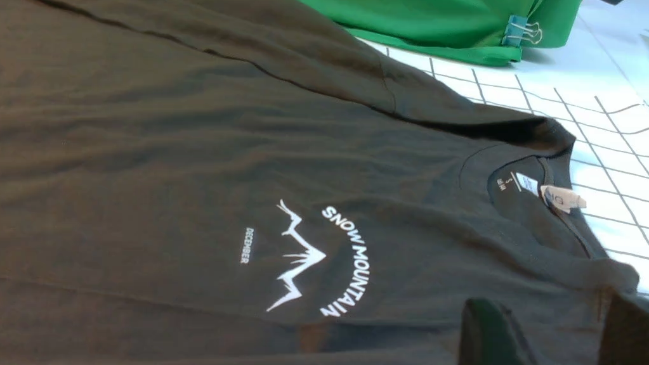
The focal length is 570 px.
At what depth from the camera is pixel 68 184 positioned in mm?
340

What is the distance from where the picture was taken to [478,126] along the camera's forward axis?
0.49 metres

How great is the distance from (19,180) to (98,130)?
0.218 ft

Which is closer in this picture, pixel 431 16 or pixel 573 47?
pixel 431 16

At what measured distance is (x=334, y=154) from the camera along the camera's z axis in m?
0.42

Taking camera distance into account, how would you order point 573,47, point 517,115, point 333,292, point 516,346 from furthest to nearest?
point 573,47
point 517,115
point 333,292
point 516,346

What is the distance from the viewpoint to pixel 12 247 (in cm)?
29.5

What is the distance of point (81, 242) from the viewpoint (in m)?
0.31

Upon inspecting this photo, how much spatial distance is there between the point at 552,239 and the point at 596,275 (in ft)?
0.12

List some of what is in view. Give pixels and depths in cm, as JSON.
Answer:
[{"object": "binder clip", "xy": [517, 32], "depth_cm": 63.1}]

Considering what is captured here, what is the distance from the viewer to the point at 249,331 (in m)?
0.28

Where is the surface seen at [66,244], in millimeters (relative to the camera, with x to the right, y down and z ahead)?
(-133, 32, 304)

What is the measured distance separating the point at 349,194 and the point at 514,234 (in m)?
0.12

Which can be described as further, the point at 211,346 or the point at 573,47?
the point at 573,47

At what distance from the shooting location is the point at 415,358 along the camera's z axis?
286 millimetres

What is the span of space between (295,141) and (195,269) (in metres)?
0.15

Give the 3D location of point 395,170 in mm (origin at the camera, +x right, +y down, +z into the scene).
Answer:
(53, -9, 424)

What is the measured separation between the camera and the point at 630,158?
51.7 cm
